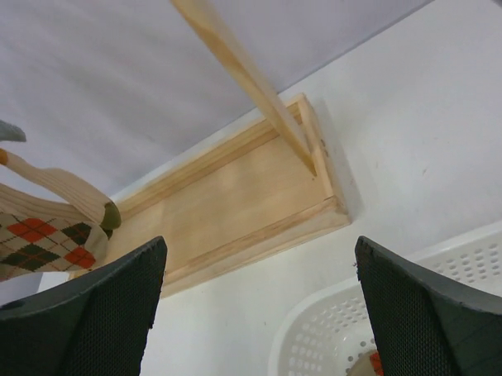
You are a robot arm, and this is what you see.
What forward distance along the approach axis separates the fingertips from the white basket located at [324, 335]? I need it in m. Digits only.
0.031
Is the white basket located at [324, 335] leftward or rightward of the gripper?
right
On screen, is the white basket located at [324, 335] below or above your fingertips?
below
